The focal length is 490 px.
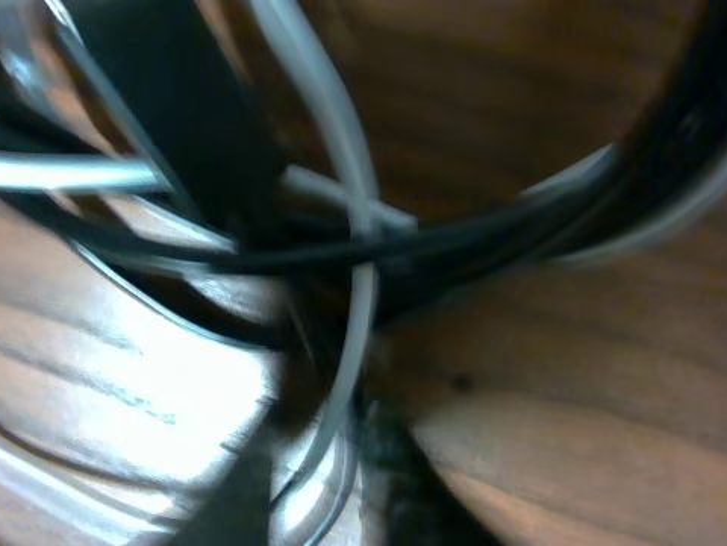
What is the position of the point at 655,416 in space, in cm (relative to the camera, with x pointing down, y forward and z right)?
(2.7, 9.6, 5.4)

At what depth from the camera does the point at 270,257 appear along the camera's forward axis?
0.079 m

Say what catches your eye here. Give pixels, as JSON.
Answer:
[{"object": "cables", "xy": [344, 138]}]

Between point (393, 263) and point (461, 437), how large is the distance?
0.041 metres

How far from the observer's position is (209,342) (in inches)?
3.59

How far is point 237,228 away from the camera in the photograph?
0.253ft

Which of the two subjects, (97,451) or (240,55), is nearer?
(240,55)

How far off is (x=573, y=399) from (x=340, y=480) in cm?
4.8

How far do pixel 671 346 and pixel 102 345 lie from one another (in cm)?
10.5

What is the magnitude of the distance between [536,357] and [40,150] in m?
0.092

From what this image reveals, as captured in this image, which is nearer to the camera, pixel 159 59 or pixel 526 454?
pixel 159 59

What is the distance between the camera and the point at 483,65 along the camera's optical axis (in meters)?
0.075

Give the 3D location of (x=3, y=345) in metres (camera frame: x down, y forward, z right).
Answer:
(0.015, 0.092, -0.072)

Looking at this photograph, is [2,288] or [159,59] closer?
[159,59]

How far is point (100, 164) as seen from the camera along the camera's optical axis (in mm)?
75

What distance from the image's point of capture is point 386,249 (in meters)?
0.078

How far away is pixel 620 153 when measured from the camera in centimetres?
7.8

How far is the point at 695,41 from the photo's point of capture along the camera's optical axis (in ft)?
0.242
